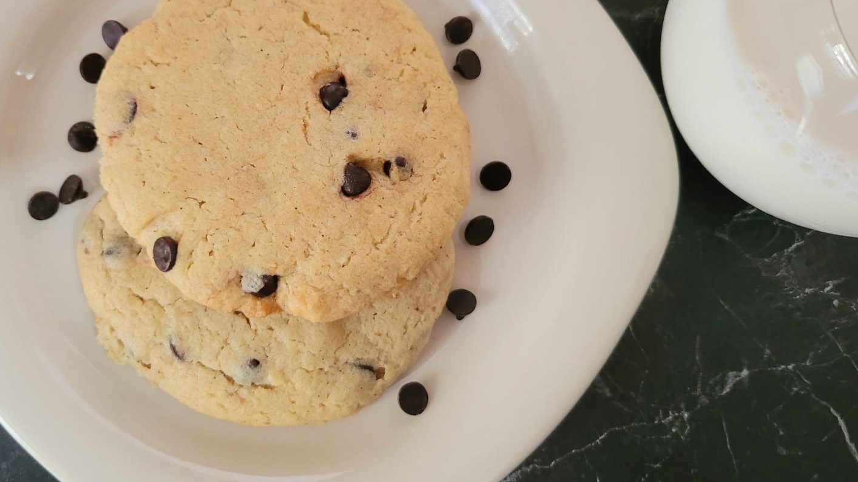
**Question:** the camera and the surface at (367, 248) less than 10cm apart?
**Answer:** no

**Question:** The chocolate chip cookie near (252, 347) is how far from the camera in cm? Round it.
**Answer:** 22cm

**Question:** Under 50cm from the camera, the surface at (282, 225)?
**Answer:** yes

